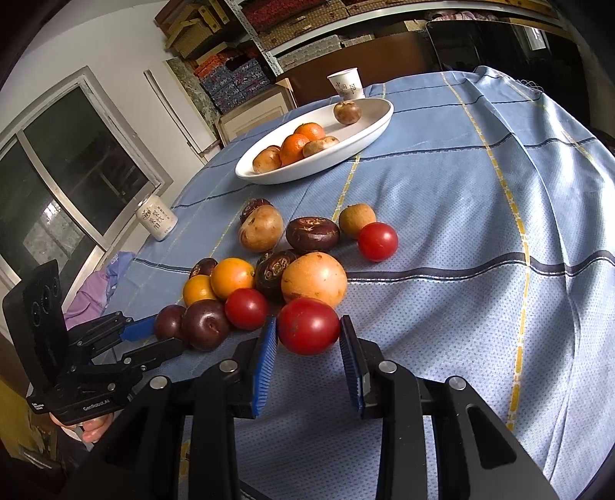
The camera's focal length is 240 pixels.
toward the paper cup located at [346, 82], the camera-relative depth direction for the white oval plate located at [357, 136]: farther
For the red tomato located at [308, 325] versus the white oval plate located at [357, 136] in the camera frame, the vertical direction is down.
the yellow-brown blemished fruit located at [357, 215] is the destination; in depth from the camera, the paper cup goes closer
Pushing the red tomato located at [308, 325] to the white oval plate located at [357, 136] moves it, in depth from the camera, farther
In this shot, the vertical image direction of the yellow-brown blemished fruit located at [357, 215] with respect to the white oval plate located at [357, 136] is down.
